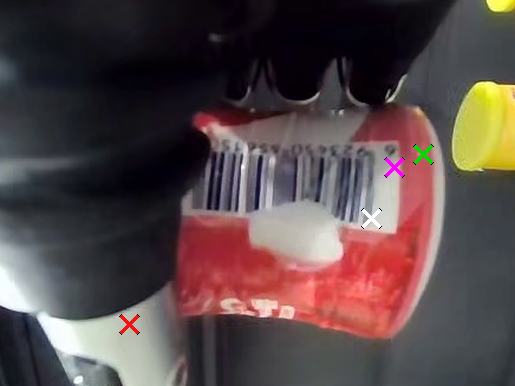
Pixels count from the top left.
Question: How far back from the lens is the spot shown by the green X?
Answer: 9.0cm

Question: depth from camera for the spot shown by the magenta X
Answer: 8.9cm

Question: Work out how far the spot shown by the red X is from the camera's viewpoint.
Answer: 6.8cm

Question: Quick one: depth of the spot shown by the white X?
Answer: 8.7cm

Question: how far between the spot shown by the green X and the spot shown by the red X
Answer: 7.7cm

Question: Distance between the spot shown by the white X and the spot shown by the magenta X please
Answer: 1.4cm

